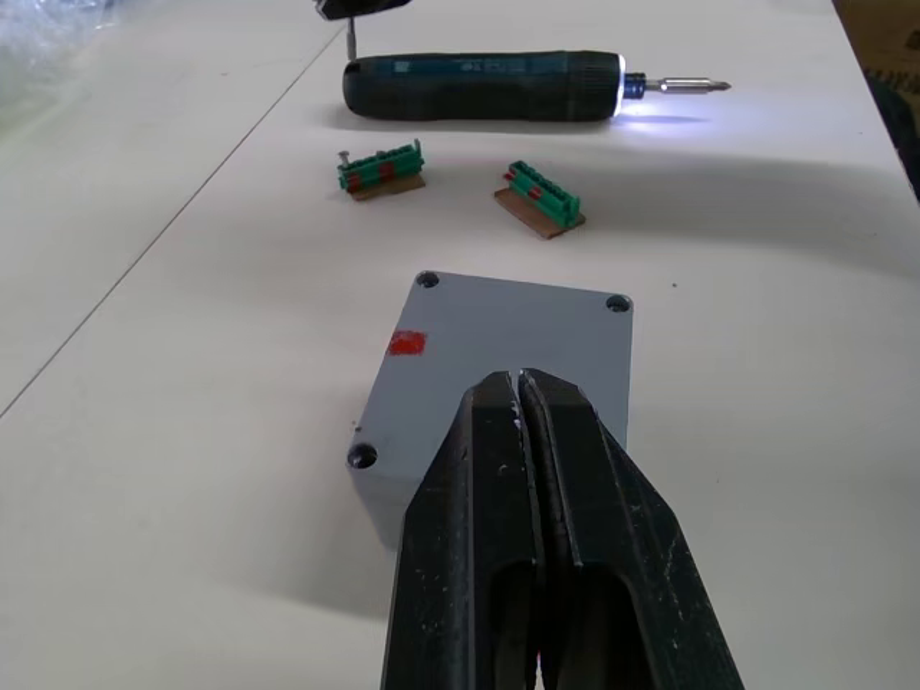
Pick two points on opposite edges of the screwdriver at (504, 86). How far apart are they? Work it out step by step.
True size ≈ 24.0 cm
Edges: (344, 86), (729, 86)
Size in the image = 729 - 344 = 385 px
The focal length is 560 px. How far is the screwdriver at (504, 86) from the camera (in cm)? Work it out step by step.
Depth = focal length × true size / size in the image = 560 × 24.0 / 385 = 34.9 cm
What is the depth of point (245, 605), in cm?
16.6
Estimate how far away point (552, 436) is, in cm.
7.1
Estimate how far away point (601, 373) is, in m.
0.161
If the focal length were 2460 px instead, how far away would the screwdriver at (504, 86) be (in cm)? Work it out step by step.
Depth = focal length × true size / size in the image = 2460 × 24.0 / 385 = 153.4 cm
